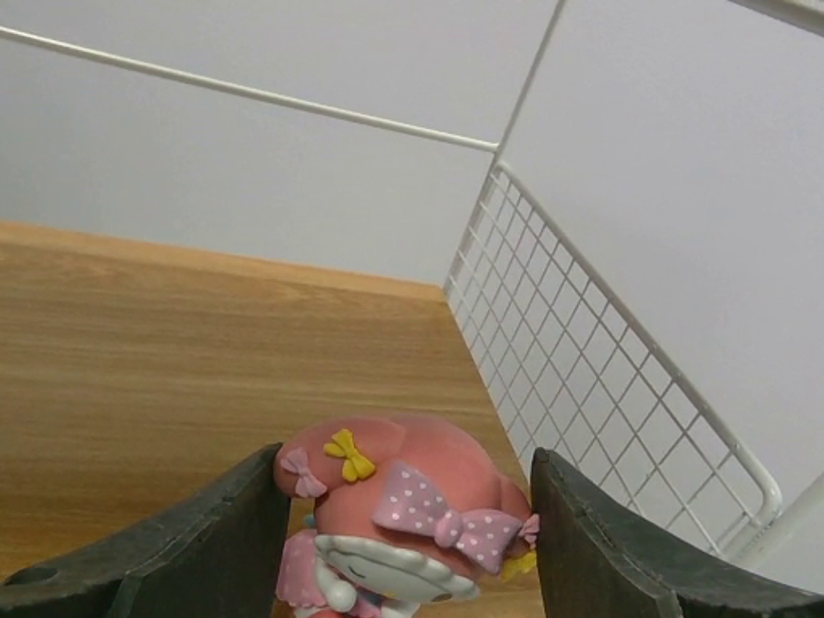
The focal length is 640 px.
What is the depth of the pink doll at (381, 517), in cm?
13.1
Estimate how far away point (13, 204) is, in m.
0.242
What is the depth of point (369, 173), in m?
0.265
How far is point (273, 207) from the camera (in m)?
0.265
